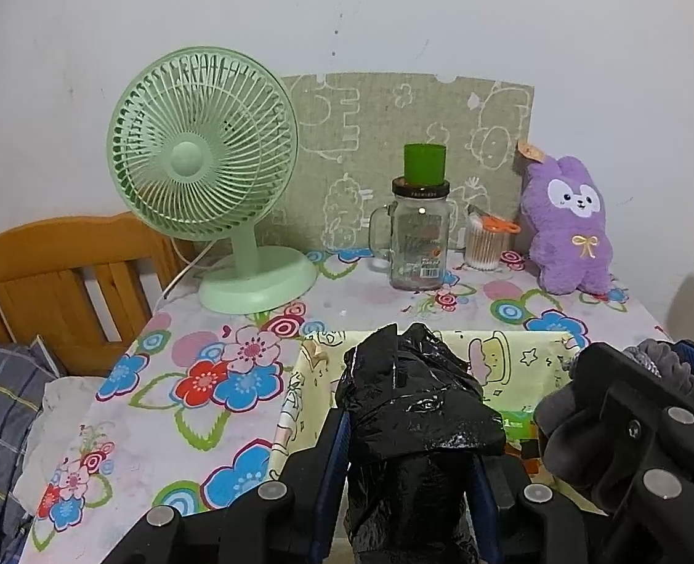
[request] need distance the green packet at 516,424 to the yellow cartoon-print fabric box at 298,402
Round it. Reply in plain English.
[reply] Taking depth into account, the green packet at 516,424 and the yellow cartoon-print fabric box at 298,402 are 16cm apart.
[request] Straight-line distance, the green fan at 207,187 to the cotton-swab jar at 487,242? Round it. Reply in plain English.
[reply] The green fan at 207,187 and the cotton-swab jar at 487,242 are 38cm apart.
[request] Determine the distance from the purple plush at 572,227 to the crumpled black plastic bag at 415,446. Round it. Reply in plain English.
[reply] The 3D distance between the purple plush at 572,227 and the crumpled black plastic bag at 415,446 comes to 48cm.
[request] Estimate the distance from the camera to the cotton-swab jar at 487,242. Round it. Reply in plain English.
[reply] The distance between the lens and the cotton-swab jar at 487,242 is 52cm.
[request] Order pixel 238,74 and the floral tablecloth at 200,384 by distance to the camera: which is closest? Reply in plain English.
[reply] Measured from the camera, the closer of pixel 238,74 and the floral tablecloth at 200,384 is pixel 238,74.
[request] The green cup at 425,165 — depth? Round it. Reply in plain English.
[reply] Measured from the camera, the green cup at 425,165 is 43cm away.
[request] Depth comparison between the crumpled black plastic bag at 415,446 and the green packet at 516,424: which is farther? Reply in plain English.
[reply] Of the crumpled black plastic bag at 415,446 and the green packet at 516,424, the one sitting further away is the green packet.
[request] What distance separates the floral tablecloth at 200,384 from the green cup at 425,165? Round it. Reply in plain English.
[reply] Taking depth into account, the floral tablecloth at 200,384 and the green cup at 425,165 are 35cm apart.
